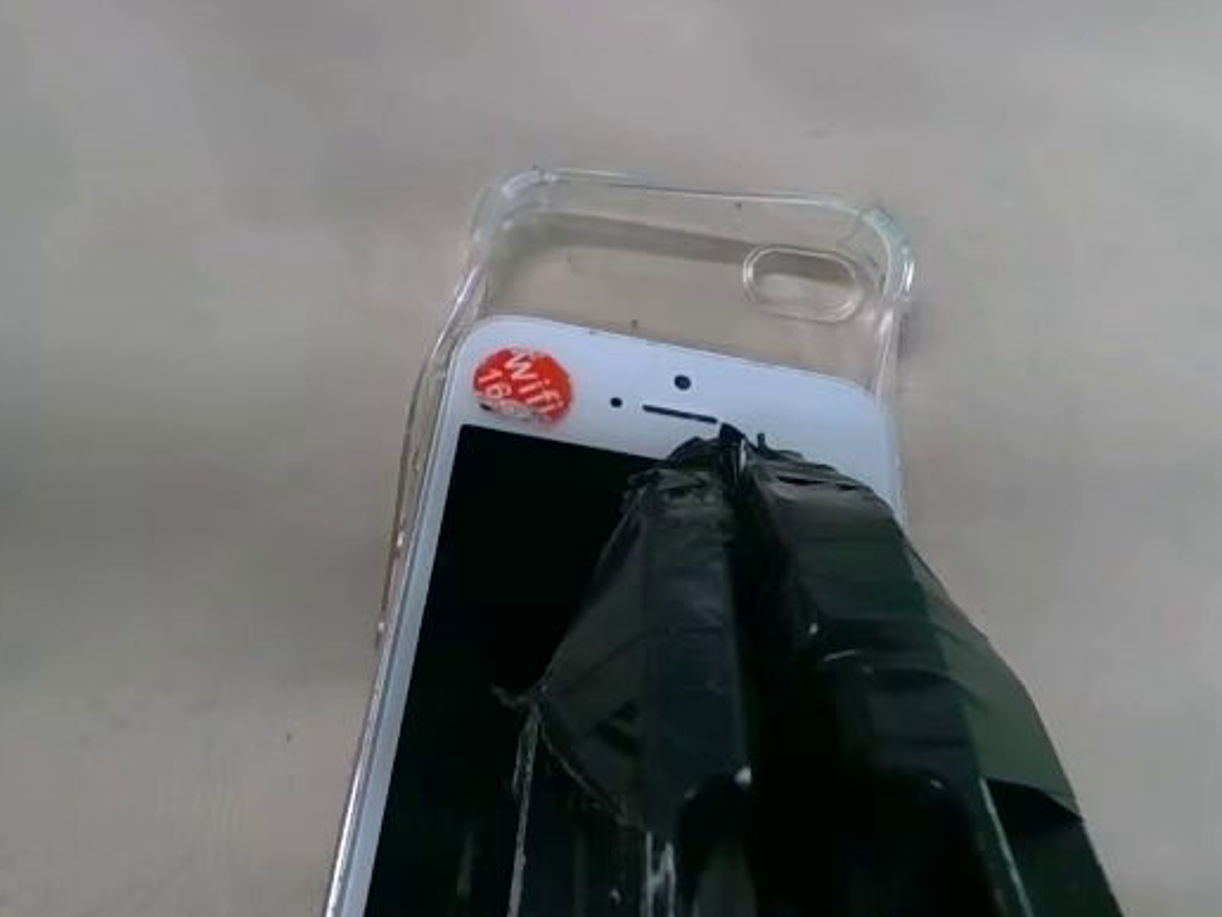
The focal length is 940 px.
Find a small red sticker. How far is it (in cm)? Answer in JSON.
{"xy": [517, 380], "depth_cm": 10.3}
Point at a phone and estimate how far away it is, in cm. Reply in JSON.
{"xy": [560, 413], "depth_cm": 10.3}
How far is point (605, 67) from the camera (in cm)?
13.0
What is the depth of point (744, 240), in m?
0.12
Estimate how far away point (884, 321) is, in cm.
12.4
